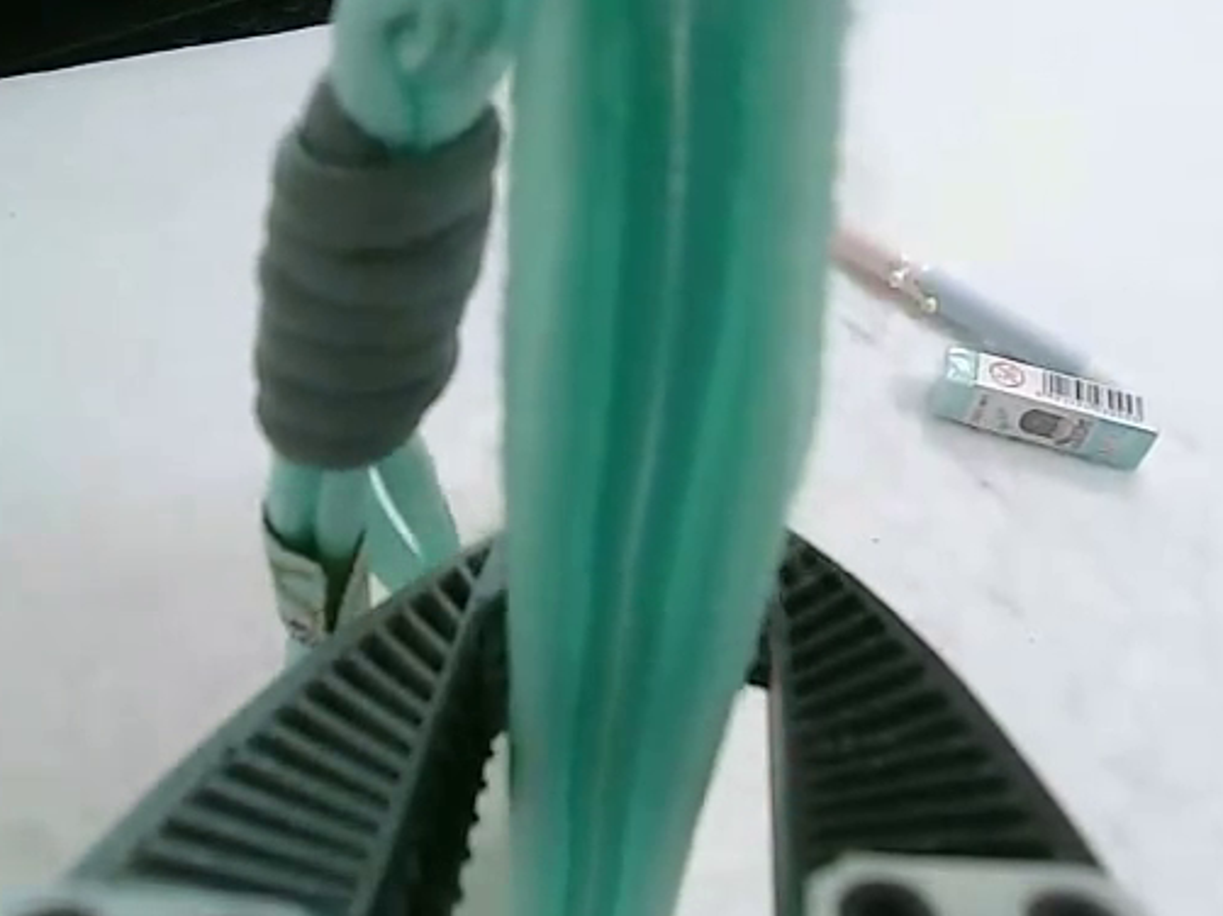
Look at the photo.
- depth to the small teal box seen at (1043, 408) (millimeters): 315
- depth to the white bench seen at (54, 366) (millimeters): 316
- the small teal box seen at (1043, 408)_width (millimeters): 22
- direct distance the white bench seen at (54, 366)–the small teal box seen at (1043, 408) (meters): 0.28
